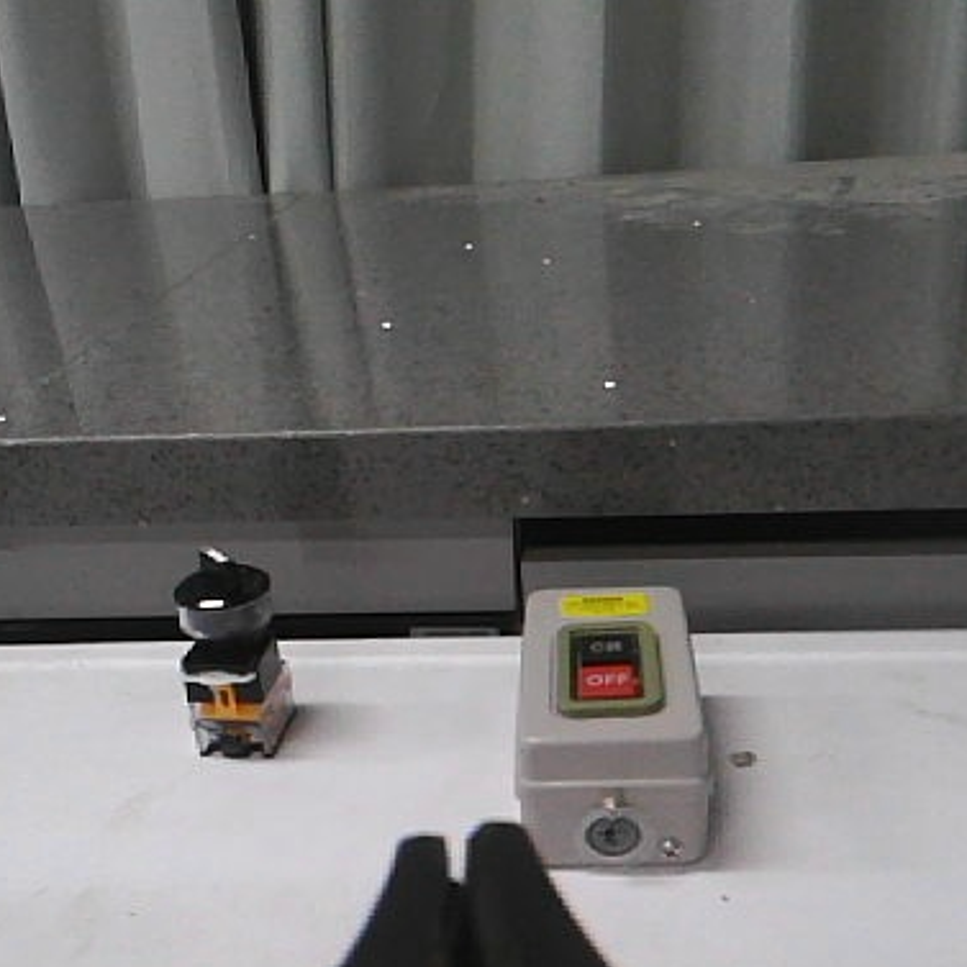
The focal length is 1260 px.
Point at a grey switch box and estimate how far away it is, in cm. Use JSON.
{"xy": [611, 729], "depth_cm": 37.7}
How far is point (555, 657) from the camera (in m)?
0.41
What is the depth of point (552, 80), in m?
1.05
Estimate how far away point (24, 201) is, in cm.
110.5
